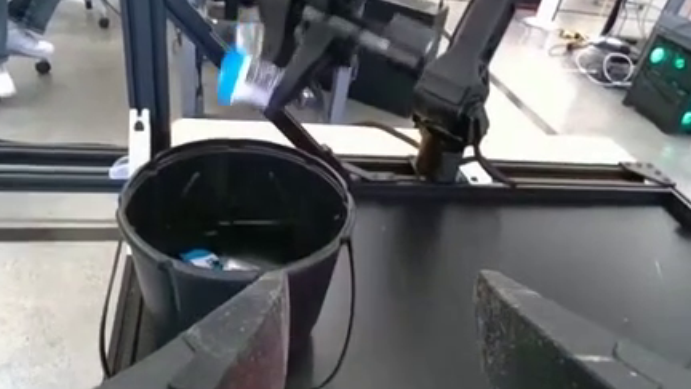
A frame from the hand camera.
The point at [643, 229] lies at roughly 27.9 in from the camera.
Between the point at [549, 108] and the point at [248, 160], the nearer to the camera turns out to be the point at [248, 160].
Measured from the camera, the farther of the point at [8, 255] and the point at [543, 370] is the point at [8, 255].
As far as I can tell, the point at [314, 191] is 18.2 in from the camera.
The estimated depth of the point at [66, 360] from the camera is 50.8 in.
